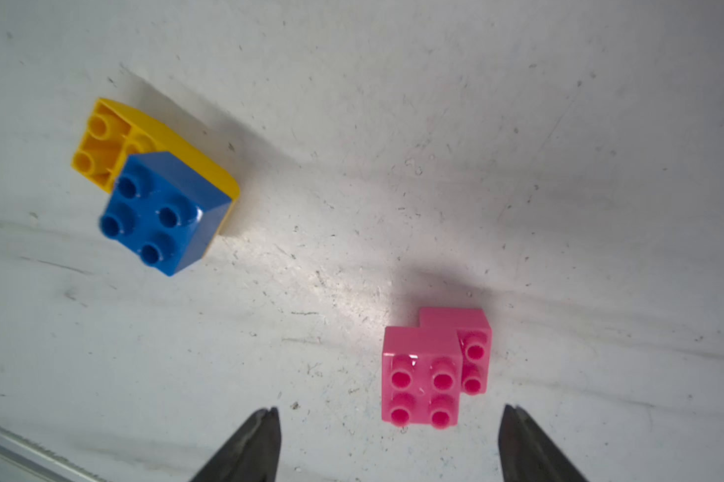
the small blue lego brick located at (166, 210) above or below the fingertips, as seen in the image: above
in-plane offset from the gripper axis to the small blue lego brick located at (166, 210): left by 3.2 in, up by 1.7 in
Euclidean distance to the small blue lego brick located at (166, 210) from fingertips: 4.1 in
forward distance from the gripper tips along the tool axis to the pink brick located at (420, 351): 1.4 in
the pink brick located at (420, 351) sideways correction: right by 0.5 in
